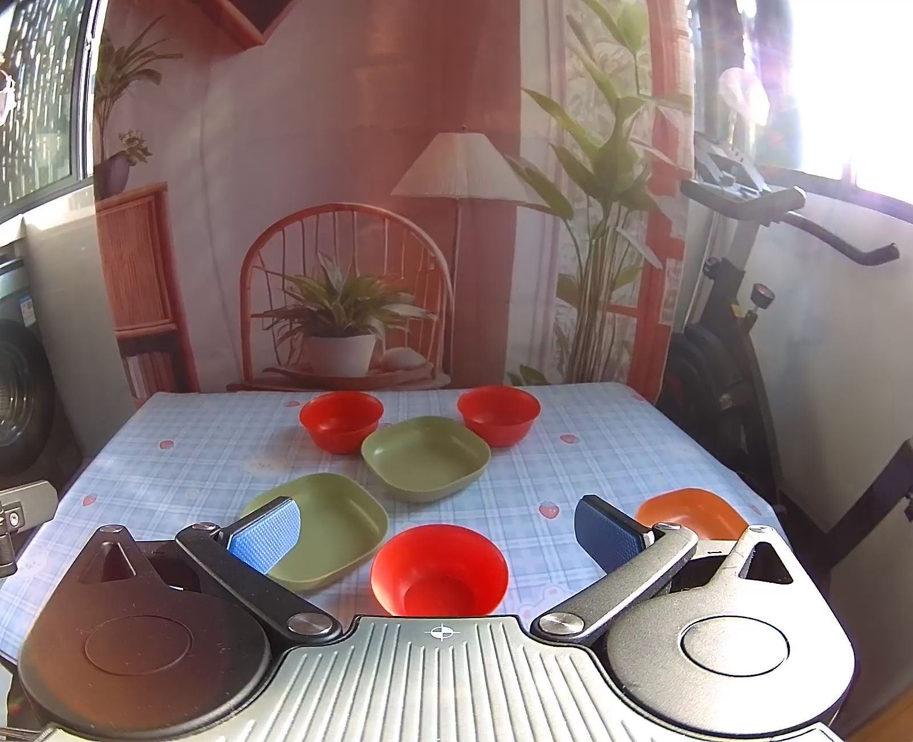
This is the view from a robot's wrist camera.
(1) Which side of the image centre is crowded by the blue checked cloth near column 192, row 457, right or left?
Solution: Left
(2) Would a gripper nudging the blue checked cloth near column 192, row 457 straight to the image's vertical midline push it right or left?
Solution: Right
